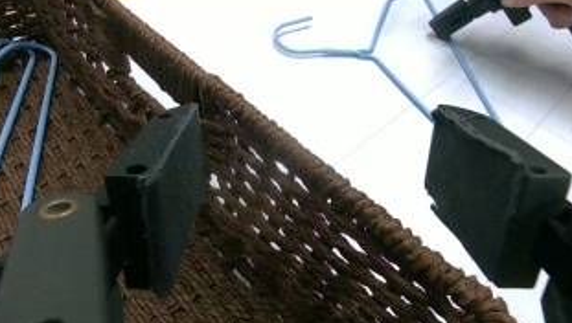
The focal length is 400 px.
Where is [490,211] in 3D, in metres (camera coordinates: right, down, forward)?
(0.046, 0.011, 0.088)

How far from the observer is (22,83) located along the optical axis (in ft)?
1.013

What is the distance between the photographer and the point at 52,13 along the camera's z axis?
290mm

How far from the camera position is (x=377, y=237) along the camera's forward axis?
133 mm

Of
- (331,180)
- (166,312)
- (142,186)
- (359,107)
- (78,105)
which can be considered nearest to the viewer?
(142,186)

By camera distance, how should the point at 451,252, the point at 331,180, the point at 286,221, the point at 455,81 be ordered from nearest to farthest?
the point at 331,180 → the point at 286,221 → the point at 451,252 → the point at 455,81

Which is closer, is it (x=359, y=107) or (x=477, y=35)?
(x=359, y=107)

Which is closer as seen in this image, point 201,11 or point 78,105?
point 78,105

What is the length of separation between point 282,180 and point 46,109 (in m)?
0.224

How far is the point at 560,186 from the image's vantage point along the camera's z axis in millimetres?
78

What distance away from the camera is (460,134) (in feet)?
0.325

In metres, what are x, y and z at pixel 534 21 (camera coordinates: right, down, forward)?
(0.308, -0.175, 0.492)

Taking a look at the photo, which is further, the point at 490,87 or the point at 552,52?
the point at 552,52

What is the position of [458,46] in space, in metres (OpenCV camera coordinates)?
(0.189, -0.126, 0.435)

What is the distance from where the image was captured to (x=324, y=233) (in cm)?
15.5

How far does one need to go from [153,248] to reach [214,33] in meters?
0.350

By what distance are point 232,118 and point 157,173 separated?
0.305 ft

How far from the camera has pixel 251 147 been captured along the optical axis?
17.4cm

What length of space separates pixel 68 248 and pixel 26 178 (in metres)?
0.233

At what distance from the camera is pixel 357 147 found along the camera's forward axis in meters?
0.317

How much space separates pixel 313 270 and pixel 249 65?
0.248 meters

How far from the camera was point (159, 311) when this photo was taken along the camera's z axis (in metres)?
0.214

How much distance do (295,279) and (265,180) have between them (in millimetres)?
49
